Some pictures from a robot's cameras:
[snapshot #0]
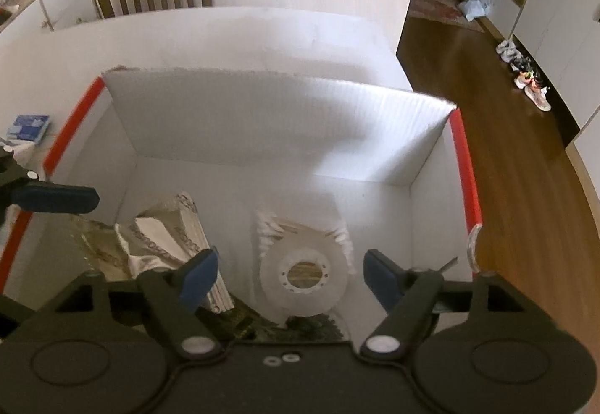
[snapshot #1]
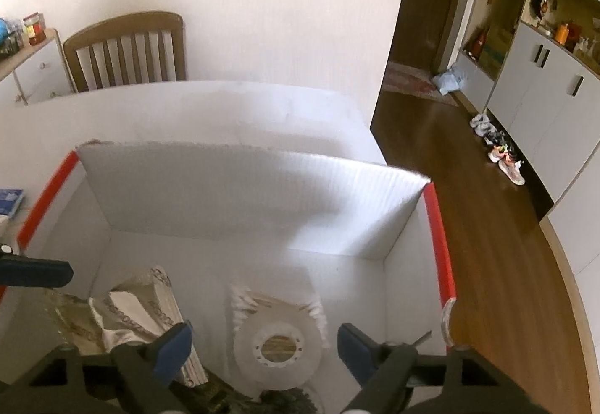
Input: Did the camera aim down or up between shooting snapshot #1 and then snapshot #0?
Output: down
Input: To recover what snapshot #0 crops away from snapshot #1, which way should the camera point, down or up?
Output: up
